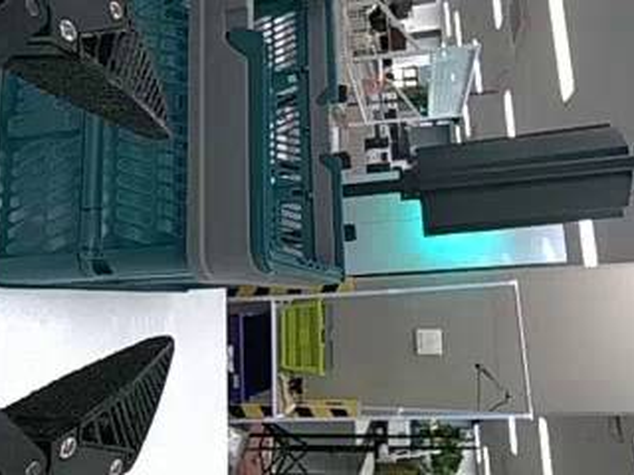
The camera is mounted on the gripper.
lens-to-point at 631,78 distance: 300 cm.
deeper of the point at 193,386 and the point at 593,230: The point at 593,230.
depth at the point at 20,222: 34 cm.
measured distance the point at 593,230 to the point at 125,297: 370 cm.
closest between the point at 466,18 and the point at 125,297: The point at 125,297.
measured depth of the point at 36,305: 38 cm.
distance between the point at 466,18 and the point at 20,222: 691 cm.
